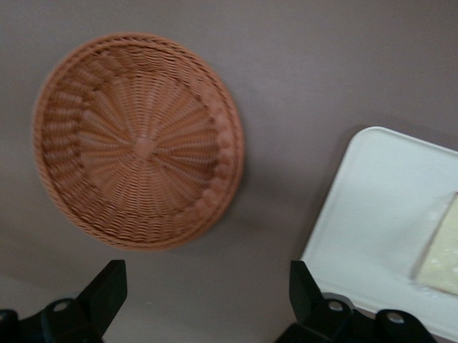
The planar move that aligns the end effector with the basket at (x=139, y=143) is 12.3 cm left and 5.7 cm up.
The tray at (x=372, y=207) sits 32.5 cm from the gripper's fingertips.
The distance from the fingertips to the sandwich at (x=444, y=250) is 40.4 cm.
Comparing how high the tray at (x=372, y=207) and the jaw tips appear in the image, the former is higher.
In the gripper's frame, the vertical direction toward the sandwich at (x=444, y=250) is down.
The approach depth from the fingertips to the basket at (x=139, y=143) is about 26.5 cm.
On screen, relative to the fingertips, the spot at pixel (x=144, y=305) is lower.
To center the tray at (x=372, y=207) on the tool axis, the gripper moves 22.0 cm right and 3.5 cm down.
